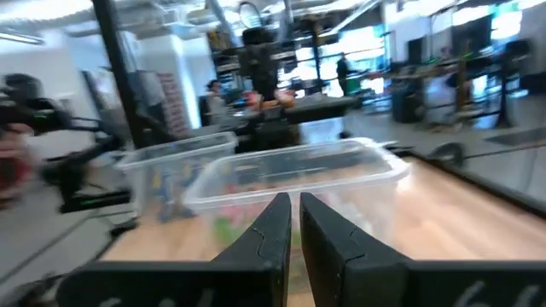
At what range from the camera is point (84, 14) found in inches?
168.29

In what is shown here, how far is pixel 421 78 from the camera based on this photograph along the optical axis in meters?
4.482

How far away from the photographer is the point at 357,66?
5097 mm

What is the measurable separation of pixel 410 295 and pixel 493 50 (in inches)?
206.83

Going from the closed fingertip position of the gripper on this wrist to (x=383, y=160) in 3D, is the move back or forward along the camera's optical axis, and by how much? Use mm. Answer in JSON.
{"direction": "forward", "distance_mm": 230}

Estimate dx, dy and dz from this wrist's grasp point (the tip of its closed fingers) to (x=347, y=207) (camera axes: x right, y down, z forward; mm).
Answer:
(74, 40, 196)

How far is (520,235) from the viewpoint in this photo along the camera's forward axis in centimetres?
38.2

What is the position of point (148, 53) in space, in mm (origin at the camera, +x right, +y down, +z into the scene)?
(-2194, -1829, 4929)

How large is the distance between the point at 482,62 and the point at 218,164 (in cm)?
497.5

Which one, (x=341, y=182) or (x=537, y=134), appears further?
(x=537, y=134)

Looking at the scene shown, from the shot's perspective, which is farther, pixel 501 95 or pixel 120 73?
pixel 501 95

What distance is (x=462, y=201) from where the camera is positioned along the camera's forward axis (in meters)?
0.494

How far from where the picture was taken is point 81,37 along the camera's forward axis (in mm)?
4337

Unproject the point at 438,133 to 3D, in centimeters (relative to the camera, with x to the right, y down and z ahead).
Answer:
(239.9, -30.9, 391.6)

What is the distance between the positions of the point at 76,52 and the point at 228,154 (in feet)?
16.658

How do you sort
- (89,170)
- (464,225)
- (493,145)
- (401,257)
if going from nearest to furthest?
(401,257)
(464,225)
(89,170)
(493,145)

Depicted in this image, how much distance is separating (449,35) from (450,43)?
15.8 cm

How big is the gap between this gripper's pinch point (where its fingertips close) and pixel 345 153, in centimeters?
34.4

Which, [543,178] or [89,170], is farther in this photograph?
[543,178]

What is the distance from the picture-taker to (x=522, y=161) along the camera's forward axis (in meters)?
2.588

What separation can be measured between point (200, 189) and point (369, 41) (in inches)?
214.75

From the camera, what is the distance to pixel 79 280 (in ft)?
0.113

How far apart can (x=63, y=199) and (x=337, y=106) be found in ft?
3.146

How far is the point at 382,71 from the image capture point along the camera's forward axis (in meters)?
5.056

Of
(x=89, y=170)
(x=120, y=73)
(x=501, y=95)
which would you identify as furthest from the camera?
(x=501, y=95)

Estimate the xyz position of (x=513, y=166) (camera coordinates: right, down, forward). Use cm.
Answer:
(223.3, 10.7, 251.9)

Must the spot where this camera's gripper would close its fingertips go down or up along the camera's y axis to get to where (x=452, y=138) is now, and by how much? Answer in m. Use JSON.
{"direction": "up", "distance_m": 0.232}
